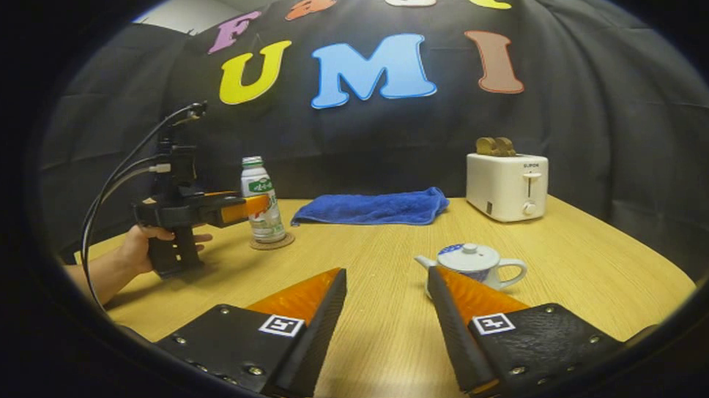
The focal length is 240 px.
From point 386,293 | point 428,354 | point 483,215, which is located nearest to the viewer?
point 428,354

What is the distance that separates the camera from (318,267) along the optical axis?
1.108ft

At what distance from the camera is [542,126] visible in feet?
1.639

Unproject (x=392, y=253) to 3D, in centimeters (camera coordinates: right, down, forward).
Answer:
(6.0, 10.0, 36.2)

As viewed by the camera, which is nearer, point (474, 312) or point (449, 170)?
point (474, 312)

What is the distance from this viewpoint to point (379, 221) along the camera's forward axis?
0.511m

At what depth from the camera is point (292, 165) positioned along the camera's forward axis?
2.377 ft

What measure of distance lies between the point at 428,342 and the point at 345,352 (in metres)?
0.074

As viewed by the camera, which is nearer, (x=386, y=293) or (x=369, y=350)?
(x=369, y=350)

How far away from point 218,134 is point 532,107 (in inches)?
41.93

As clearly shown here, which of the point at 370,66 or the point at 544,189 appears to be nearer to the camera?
the point at 544,189

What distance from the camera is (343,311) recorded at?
0.228 metres

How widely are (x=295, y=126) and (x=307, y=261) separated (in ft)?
1.639

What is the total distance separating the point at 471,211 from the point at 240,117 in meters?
0.810

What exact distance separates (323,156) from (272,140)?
0.628ft

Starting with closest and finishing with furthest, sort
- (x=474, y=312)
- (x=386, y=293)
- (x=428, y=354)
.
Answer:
(x=474, y=312), (x=428, y=354), (x=386, y=293)

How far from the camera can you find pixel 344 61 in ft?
1.912

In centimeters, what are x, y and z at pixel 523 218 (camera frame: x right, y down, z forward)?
(33.8, 5.0, 37.8)

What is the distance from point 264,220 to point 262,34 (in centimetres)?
82.0

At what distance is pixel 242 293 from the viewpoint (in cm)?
26.5

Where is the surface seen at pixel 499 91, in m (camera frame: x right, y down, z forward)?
(0.415, -0.351, 0.504)

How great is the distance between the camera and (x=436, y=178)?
631 mm

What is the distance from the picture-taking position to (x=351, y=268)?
327 mm
